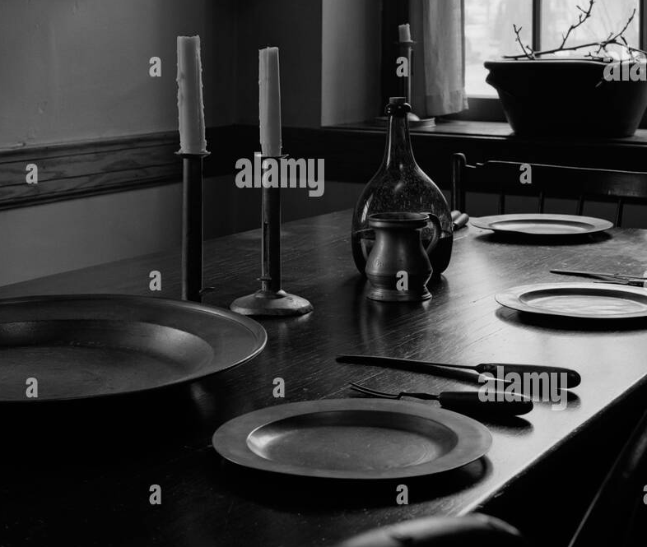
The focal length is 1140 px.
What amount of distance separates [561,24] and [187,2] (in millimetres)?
1108

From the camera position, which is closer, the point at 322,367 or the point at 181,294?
the point at 322,367

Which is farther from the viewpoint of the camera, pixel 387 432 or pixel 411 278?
pixel 411 278

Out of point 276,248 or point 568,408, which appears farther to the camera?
point 276,248

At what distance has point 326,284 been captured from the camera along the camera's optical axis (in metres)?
1.83

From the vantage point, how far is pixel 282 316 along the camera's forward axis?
1581 mm

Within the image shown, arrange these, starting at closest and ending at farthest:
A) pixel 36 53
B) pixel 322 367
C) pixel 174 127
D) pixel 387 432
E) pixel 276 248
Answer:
pixel 387 432, pixel 322 367, pixel 276 248, pixel 36 53, pixel 174 127

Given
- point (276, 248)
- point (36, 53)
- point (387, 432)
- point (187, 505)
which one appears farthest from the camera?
point (36, 53)

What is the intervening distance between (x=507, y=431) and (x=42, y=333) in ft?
2.00

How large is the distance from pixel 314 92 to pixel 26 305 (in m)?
2.09

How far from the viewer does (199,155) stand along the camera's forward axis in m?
1.43

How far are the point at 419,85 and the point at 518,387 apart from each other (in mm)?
2358

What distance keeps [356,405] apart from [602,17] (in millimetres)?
2492

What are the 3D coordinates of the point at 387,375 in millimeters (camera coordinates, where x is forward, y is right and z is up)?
(1294, 71, -114)

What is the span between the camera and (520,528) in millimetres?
1354

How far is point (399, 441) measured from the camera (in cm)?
106

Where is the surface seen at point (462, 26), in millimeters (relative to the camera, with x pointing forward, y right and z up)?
(3416, 416, 740)

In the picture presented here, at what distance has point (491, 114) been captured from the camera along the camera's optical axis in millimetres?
3513

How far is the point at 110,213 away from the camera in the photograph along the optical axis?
123 inches

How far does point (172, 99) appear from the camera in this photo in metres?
3.28

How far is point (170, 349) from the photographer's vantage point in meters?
1.35

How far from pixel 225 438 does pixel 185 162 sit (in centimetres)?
53

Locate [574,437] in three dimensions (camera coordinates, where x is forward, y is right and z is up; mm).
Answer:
(1088, 234, -152)
